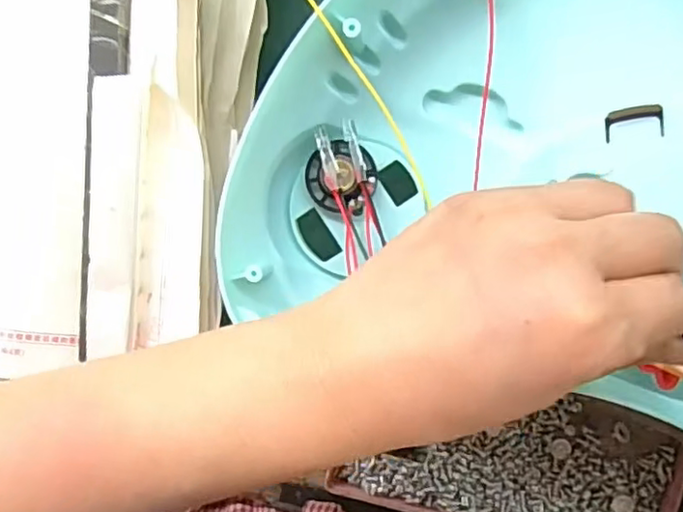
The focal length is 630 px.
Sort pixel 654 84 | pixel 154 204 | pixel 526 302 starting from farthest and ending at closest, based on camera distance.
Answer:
1. pixel 154 204
2. pixel 654 84
3. pixel 526 302

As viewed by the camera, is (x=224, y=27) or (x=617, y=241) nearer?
(x=617, y=241)

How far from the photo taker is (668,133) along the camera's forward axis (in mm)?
236

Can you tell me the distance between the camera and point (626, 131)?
0.238m

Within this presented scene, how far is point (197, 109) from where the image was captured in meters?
0.279

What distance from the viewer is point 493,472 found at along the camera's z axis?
285 mm

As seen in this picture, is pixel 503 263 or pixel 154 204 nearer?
pixel 503 263

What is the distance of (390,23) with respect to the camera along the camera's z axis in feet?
0.782

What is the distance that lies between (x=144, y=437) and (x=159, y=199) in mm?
133

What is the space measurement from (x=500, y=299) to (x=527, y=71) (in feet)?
0.404

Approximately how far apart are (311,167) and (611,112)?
11.7 cm

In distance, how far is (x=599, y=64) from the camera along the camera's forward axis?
237mm

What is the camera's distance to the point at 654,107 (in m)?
0.235

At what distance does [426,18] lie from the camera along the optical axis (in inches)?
9.45

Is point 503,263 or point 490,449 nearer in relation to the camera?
point 503,263

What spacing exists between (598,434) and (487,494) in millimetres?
60

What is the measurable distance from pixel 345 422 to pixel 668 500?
194 mm

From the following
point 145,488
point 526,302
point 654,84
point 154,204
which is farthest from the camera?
point 154,204

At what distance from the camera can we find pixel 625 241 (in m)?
0.164

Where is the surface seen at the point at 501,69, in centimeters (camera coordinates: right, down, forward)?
(6.3, -7.2, 24.4)

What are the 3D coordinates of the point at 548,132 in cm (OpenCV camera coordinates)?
(8.1, -4.8, 24.3)

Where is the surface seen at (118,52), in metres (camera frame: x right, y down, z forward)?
(-0.097, -0.088, 0.286)

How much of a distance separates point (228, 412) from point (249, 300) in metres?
0.067
